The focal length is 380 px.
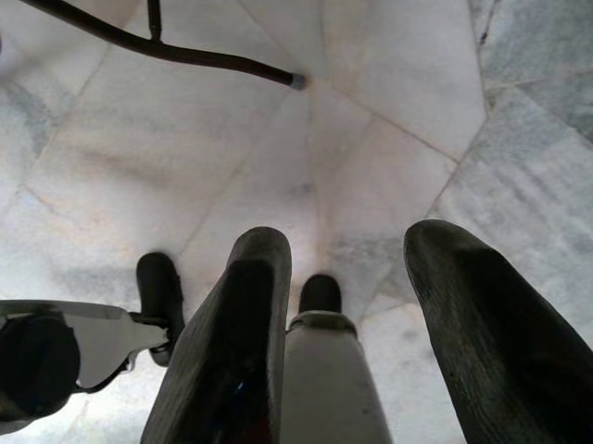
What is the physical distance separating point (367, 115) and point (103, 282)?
0.546m

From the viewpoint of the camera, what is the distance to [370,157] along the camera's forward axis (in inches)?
25.10

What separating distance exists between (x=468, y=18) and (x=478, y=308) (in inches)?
28.49

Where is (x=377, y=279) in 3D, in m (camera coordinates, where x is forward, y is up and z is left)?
(0.630, -0.103, -0.136)

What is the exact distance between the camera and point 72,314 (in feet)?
1.240

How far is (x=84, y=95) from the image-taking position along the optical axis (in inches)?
26.22

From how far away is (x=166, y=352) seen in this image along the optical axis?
62.4cm

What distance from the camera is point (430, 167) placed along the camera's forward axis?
0.633 metres

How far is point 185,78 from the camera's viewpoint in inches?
25.77

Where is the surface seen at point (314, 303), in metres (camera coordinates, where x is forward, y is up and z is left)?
(0.599, -0.136, -0.029)

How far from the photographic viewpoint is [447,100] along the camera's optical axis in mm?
635

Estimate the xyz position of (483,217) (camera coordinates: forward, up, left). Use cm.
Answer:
(62.7, 0.1, -31.2)

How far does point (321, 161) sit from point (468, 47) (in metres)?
0.317

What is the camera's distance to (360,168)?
2.092 ft

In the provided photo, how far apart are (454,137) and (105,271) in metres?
0.648

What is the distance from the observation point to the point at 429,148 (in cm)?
63.4

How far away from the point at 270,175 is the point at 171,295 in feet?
0.864

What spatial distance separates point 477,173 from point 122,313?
0.581 metres
